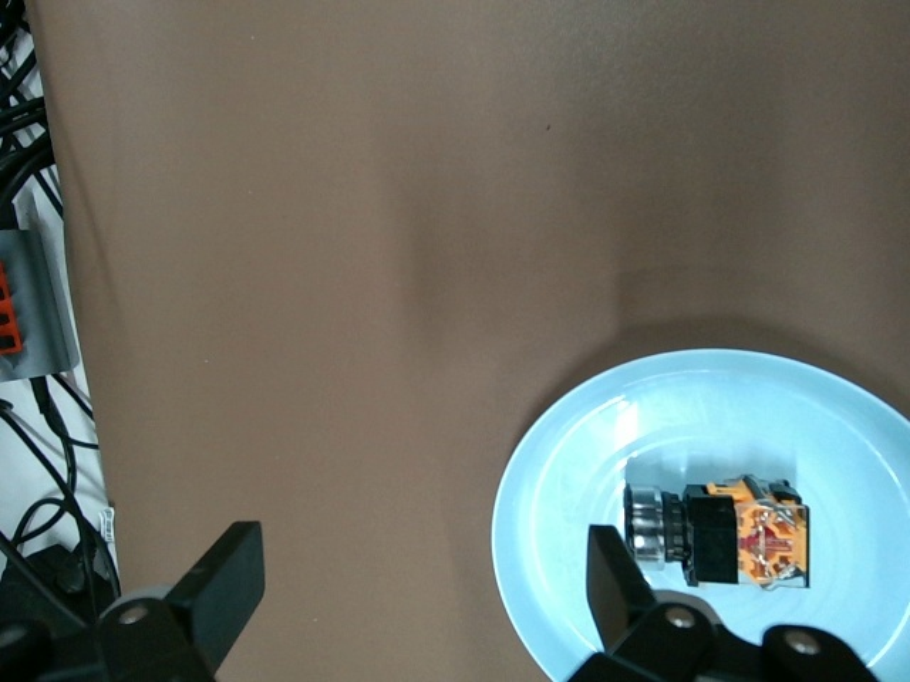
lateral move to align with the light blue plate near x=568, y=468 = Right 6.0 cm.
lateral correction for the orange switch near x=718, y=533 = Right.
